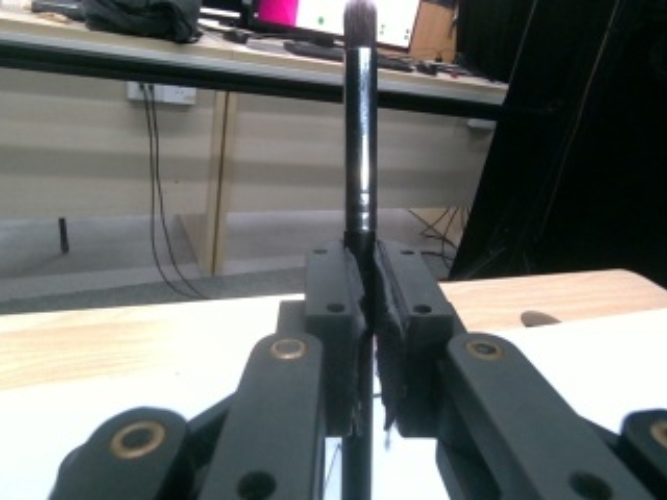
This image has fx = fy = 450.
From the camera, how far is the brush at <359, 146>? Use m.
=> 0.11 m.
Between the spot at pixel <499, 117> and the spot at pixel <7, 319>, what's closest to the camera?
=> The spot at pixel <7, 319>.
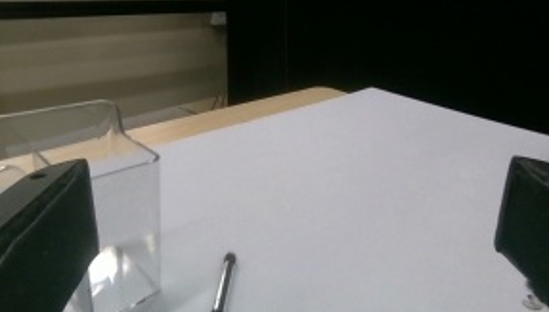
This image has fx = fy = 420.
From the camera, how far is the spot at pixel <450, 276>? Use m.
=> 0.28 m.
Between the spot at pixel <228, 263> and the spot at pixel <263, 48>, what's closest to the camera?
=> The spot at pixel <228, 263>.
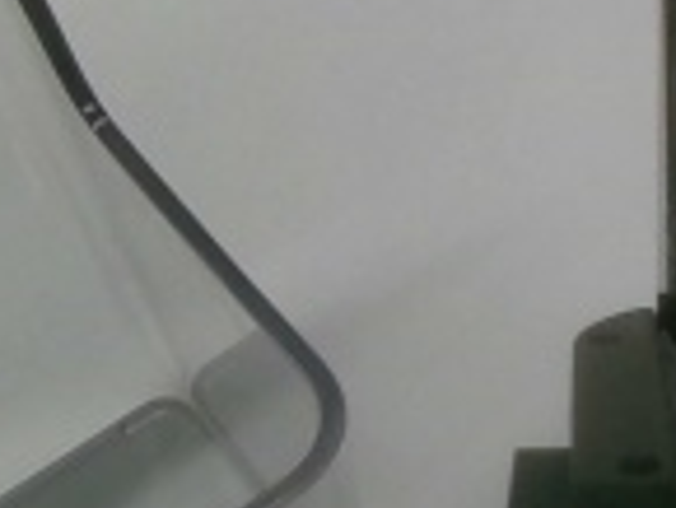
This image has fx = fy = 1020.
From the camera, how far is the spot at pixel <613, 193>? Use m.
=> 0.20 m.
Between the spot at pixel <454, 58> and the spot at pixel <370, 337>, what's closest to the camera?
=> The spot at pixel <370, 337>.
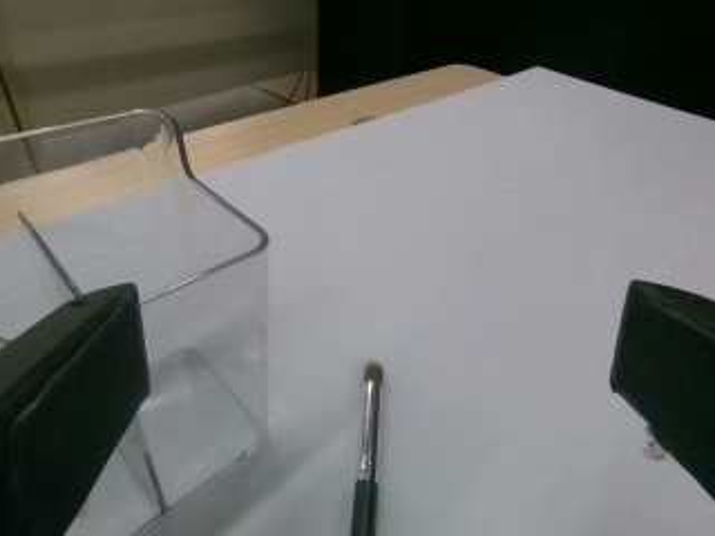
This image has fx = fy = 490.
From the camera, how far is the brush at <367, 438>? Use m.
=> 0.18 m.
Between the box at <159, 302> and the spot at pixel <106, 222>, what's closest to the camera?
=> The box at <159, 302>.
